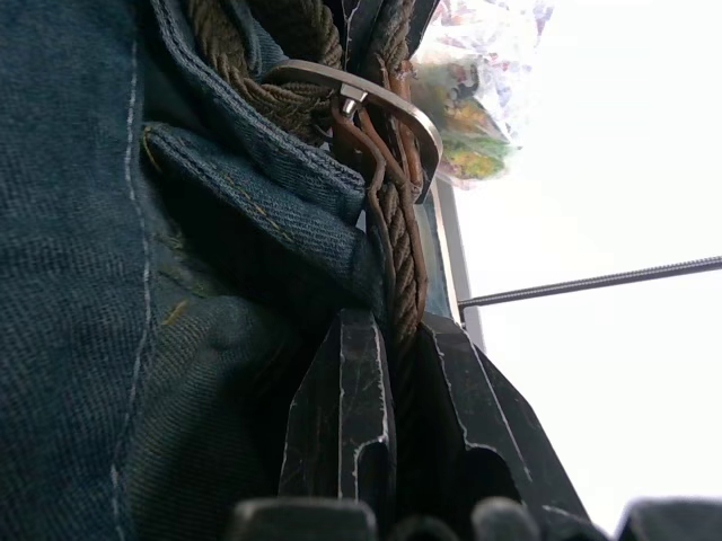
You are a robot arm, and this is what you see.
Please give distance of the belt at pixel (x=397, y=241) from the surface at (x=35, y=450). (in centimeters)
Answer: Roughly 6.7 cm in a straight line.
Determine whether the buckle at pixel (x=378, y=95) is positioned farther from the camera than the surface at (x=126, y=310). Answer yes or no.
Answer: yes
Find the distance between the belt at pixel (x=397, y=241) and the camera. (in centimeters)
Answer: Roughly 9.1 cm.
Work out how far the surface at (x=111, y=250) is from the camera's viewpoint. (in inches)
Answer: Looks like 2.8 in.
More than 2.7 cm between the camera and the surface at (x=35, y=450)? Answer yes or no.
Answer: yes
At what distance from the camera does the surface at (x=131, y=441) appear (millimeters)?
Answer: 70 mm.
